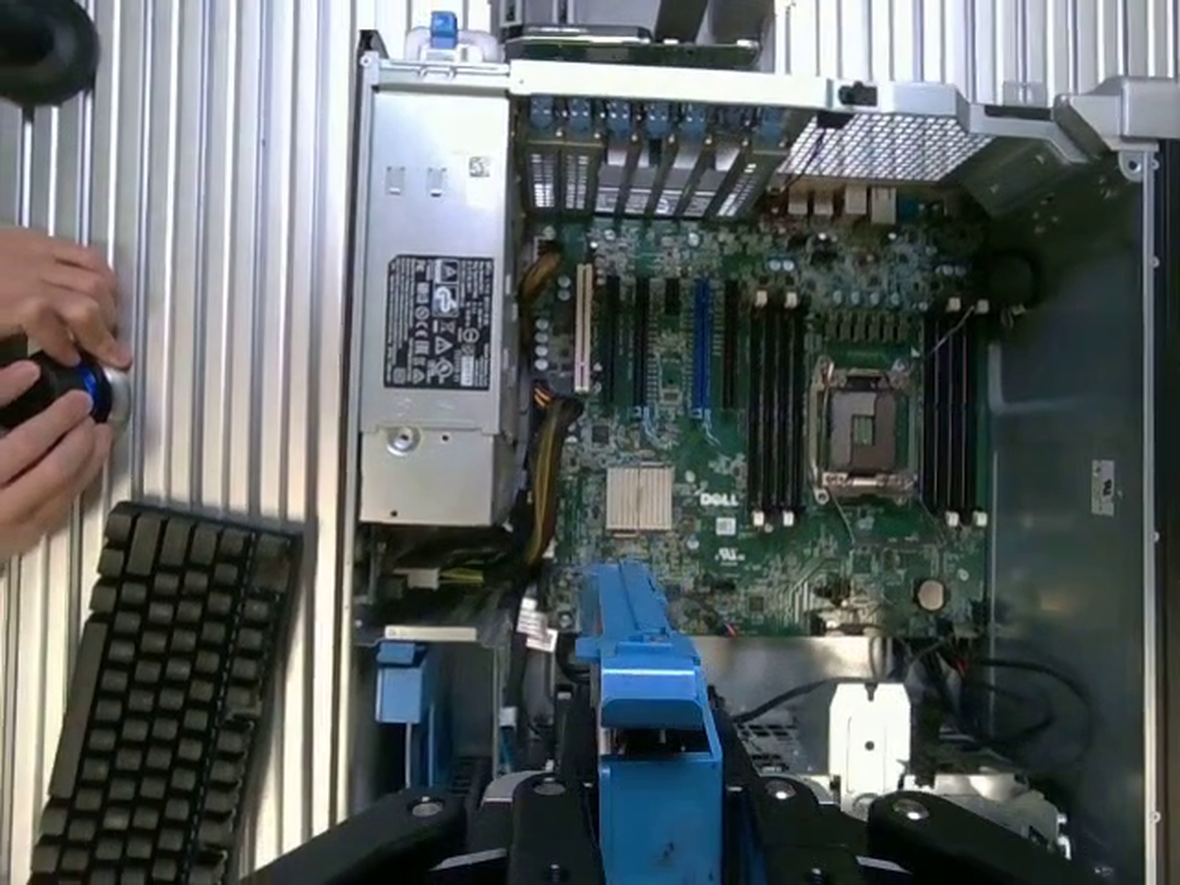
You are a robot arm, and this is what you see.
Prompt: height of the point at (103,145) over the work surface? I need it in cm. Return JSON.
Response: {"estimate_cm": 0.0}

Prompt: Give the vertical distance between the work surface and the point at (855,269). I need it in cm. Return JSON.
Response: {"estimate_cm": 1.8}

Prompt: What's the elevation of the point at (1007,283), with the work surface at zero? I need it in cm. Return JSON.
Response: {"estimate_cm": 4.6}

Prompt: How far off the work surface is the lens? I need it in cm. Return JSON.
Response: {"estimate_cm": 51.4}

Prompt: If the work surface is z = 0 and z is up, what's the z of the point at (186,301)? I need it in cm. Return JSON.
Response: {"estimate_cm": 0.0}

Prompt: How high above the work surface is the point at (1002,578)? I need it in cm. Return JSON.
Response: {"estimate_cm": 3.0}

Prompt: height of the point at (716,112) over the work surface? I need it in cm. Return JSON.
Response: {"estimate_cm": 15.9}

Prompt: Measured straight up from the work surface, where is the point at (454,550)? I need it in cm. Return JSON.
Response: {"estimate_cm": 9.1}

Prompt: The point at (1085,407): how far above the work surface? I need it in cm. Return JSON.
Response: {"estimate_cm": 10.9}

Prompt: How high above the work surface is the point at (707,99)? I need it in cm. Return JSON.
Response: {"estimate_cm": 16.9}

